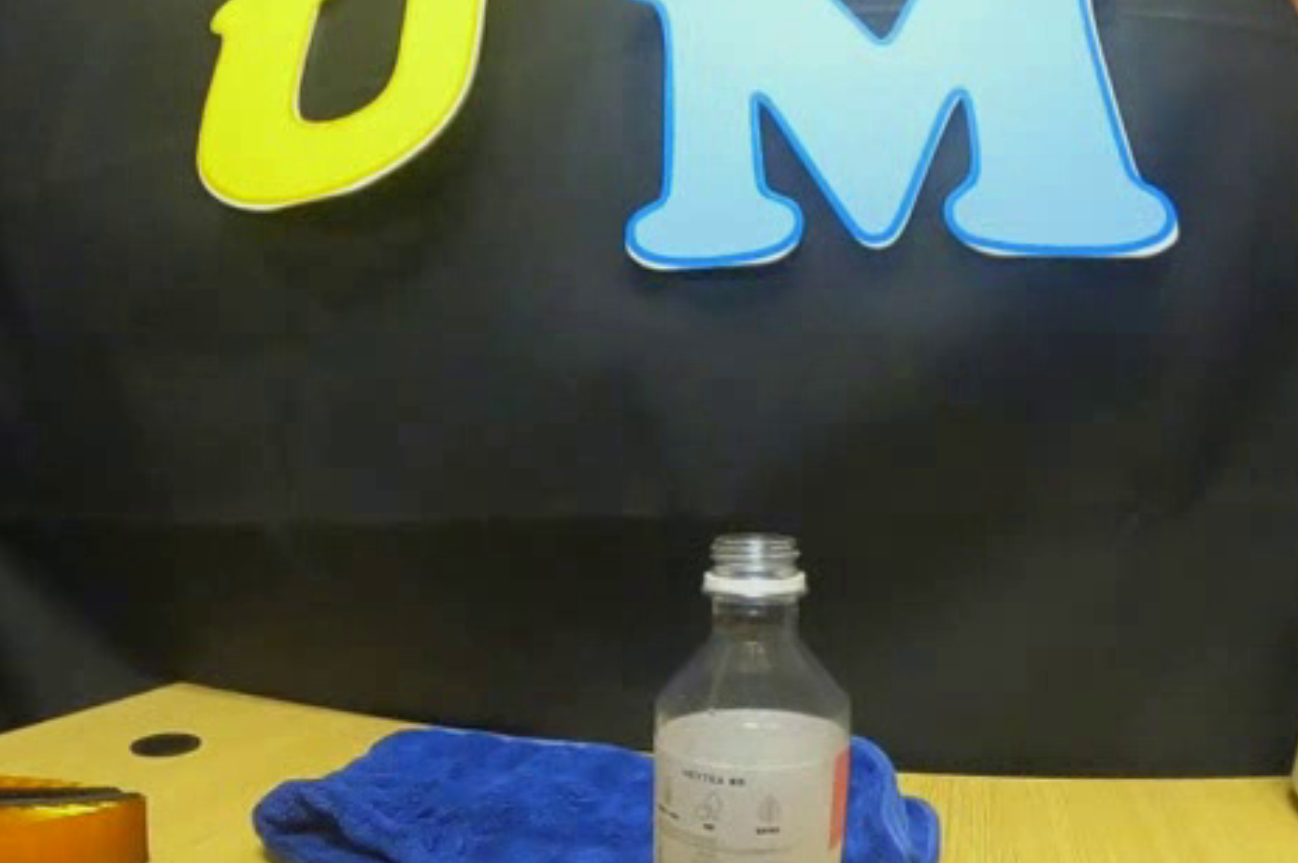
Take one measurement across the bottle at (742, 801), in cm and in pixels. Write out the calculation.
True size ≈ 5.6 cm
Endpoints: (654, 801), (845, 801)
Size in the image = 845 - 654 = 191 px
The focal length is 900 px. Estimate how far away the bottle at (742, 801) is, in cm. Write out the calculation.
Distance from the camera = focal length × true size / size in the image = 900 × 5.6 / 191 = 26.4 cm
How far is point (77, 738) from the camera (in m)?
0.654
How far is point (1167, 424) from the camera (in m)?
0.482
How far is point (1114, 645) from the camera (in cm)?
51.6
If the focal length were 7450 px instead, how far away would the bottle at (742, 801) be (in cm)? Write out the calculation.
Distance from the camera = focal length × true size / size in the image = 7450 × 5.6 / 191 = 218.4 cm
